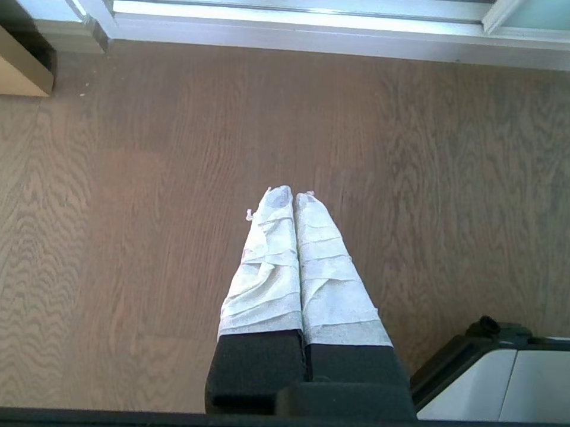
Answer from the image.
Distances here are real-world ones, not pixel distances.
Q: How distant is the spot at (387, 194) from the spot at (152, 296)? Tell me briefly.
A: Roughly 18.1 inches.
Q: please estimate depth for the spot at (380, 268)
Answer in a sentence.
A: The camera is 27.3 inches from the spot at (380, 268).
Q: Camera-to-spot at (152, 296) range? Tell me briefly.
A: Looks like 26.1 inches.
